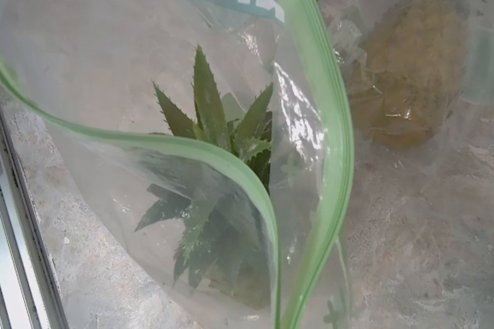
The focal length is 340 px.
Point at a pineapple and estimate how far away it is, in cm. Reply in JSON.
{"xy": [403, 93], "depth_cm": 32.2}
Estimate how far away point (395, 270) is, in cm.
38.1
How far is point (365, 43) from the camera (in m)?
0.346
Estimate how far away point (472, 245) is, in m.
0.385
